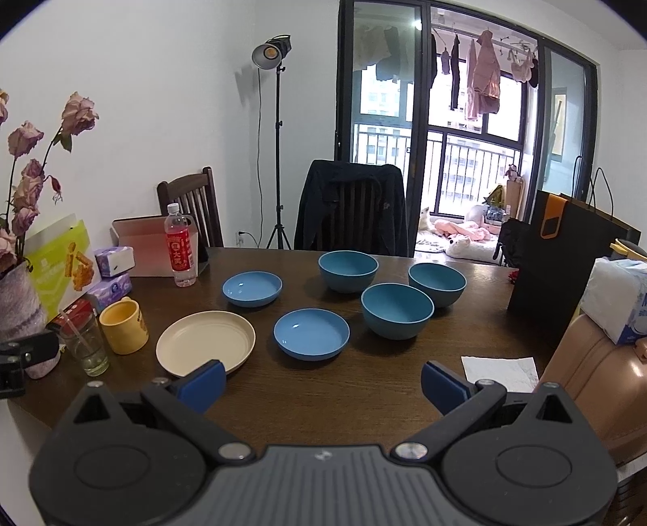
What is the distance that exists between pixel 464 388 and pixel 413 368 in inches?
18.41

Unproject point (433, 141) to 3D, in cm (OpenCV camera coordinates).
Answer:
(143.7, -198.9, 340.5)

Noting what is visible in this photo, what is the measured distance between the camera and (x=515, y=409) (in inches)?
2.92

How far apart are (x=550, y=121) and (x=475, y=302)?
2349 mm

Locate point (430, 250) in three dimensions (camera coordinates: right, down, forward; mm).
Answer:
(1132, -457, 3050)

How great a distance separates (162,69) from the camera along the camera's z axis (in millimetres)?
814

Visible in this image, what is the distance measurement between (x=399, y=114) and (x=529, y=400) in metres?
3.47

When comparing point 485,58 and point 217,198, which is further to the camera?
point 485,58

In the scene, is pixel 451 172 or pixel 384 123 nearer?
pixel 384 123

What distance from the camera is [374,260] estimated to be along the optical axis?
2.532 feet

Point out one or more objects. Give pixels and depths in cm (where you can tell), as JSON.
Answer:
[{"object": "cream plate", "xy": [205, 342], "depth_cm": 56.3}, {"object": "black paper bag", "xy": [558, 275], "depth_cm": 52.9}, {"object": "white napkin", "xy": [500, 372], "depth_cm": 51.2}, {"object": "tan case", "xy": [599, 384]}]

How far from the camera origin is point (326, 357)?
0.53 meters

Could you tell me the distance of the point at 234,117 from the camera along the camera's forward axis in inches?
62.46

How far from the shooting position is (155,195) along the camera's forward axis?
0.99 meters

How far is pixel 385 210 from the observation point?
1.49 metres

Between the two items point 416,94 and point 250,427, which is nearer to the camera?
point 250,427

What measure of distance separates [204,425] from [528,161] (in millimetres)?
4586

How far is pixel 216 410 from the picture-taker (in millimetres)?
436
